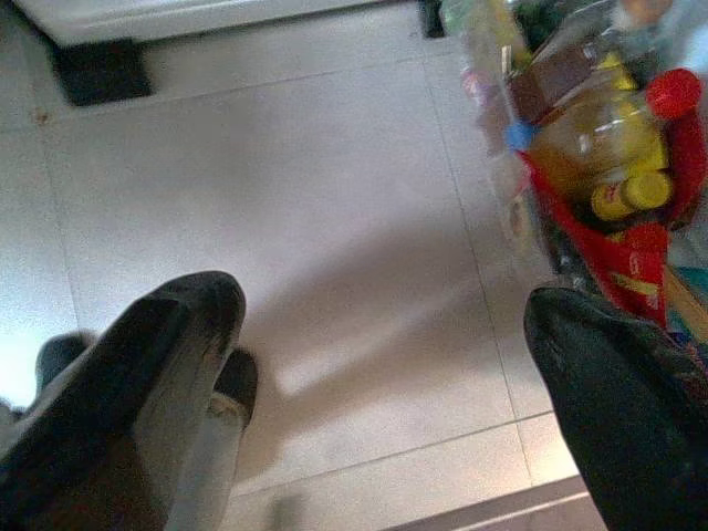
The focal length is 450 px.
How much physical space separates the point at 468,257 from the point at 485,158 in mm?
150

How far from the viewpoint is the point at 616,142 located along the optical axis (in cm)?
41.6

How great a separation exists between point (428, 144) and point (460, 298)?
235 mm

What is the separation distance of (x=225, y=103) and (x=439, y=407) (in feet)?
1.787

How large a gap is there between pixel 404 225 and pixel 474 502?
41.4 centimetres

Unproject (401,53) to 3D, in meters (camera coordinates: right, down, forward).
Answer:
(0.069, -0.309, 0.665)

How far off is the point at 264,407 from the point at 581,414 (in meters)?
0.602

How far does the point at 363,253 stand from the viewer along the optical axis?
652mm

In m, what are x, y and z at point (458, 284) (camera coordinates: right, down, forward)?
(0.154, 0.037, 0.660)

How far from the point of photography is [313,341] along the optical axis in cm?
63.9

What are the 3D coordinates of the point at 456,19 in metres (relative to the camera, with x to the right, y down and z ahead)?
(0.151, -0.358, 0.658)

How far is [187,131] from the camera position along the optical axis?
63.7 centimetres

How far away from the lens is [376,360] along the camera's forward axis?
0.644m

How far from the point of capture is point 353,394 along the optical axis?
640 millimetres

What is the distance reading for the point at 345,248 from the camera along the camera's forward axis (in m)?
0.654

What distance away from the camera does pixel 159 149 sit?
24.88 inches

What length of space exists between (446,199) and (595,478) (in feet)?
2.001

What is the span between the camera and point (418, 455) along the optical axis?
63.9 cm
